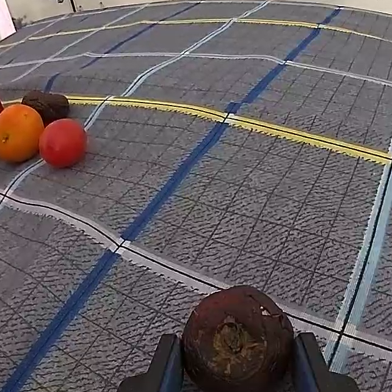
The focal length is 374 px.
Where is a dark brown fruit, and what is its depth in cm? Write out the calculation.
Position in the image: (237, 351)
Endpoints: (202, 388), (274, 301)
Apparent size = sqrt((274 - 202)**2 + (388 - 301)**2) = 113 px
Physical size ~ 3.5 cm
Distance = focal length * physical size / apparent size = 374 * 3.5 / 113 = 11.6 cm
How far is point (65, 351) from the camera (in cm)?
13.4
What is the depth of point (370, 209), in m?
0.168
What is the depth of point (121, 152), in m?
0.216
